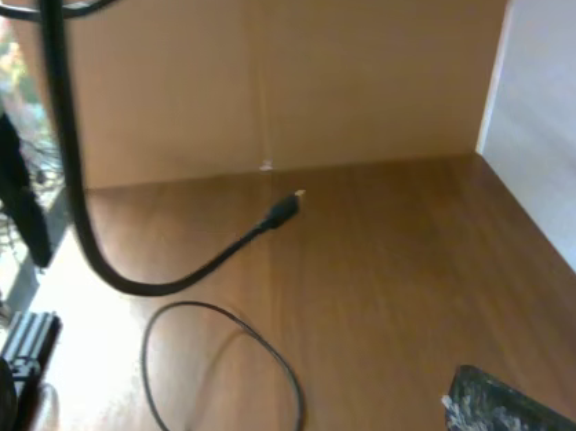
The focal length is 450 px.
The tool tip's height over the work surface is 40.9 cm.
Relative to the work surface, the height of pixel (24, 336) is 2.4 cm.
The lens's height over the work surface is 49.5 cm.
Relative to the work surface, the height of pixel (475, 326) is 0.0 cm.
